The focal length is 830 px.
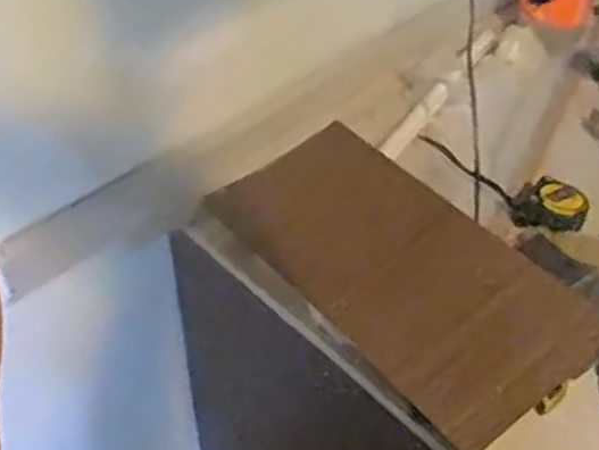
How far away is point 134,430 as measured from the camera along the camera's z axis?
1369mm

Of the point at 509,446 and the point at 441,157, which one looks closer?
the point at 509,446

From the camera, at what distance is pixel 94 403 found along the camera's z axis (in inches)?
52.47

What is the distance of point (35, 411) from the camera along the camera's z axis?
1.280 meters

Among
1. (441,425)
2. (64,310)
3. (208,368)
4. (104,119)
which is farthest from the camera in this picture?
(64,310)

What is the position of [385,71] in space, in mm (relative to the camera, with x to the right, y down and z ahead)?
(112, -200, 1067)

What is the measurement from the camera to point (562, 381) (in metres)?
0.796

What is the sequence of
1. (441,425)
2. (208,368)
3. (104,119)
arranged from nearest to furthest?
1. (441,425)
2. (104,119)
3. (208,368)

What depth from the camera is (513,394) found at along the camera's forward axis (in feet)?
2.577

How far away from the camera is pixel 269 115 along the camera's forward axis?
103.9cm

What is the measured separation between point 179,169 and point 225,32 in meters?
0.175

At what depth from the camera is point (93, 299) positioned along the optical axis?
132.4cm

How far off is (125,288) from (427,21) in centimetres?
64.8

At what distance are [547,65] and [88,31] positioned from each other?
61.3 cm

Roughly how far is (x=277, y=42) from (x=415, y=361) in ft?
1.445

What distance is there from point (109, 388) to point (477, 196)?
70.9cm

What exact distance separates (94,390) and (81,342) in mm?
82

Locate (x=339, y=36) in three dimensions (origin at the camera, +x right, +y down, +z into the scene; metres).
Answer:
(0.050, -0.236, 1.031)

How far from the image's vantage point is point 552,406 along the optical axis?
0.783 metres

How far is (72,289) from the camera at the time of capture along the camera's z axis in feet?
4.283

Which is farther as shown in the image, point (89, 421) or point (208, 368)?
point (89, 421)

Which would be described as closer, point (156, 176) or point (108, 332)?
point (156, 176)

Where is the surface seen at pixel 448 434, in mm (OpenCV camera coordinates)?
(133, 187, 744)
